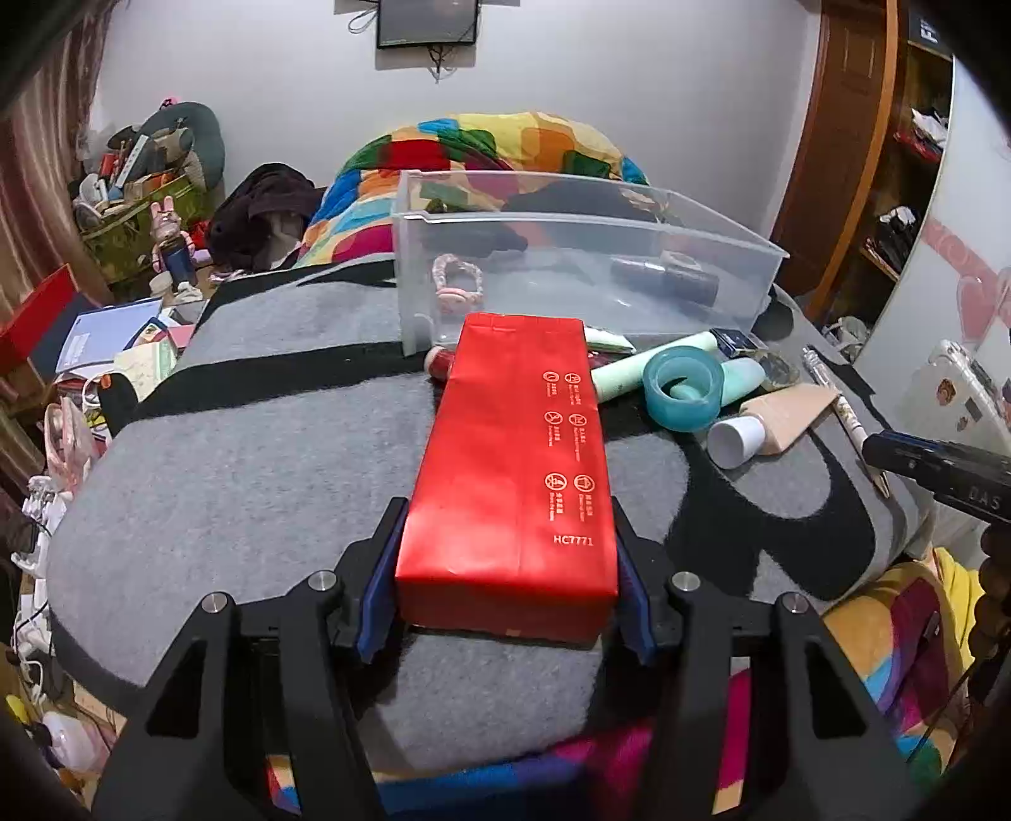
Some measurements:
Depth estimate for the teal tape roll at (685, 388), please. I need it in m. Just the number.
0.173
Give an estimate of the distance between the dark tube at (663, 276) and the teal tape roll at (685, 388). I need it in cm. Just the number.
7.3
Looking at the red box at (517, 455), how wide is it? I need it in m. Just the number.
0.053
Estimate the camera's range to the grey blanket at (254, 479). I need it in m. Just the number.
0.131
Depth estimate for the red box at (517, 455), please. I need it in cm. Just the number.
11.1
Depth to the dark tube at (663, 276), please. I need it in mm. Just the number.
202
